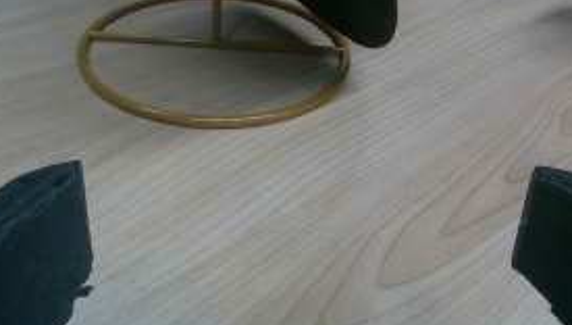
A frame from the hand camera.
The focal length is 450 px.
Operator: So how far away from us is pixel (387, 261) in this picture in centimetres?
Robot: 16.6
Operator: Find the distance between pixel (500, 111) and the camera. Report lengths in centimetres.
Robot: 25.0
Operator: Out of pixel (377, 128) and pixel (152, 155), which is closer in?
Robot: pixel (152, 155)
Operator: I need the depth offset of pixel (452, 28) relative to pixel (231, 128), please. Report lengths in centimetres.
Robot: 11.1
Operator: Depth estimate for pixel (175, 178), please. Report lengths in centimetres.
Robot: 18.8
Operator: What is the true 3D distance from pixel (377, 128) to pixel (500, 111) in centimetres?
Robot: 7.5
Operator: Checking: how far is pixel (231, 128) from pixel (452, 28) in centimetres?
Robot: 19.8
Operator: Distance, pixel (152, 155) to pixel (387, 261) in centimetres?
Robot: 10.8
